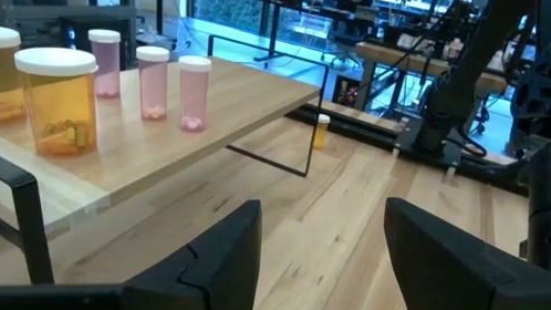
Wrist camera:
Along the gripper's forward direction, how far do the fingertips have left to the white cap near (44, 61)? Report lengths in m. 0.129 m from the fingertips.
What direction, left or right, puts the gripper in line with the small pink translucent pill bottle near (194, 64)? Should be left.
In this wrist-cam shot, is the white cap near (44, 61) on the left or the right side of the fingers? The white cap near (44, 61)? left.
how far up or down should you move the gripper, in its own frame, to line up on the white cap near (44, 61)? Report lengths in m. Move the gripper 0.034 m up.
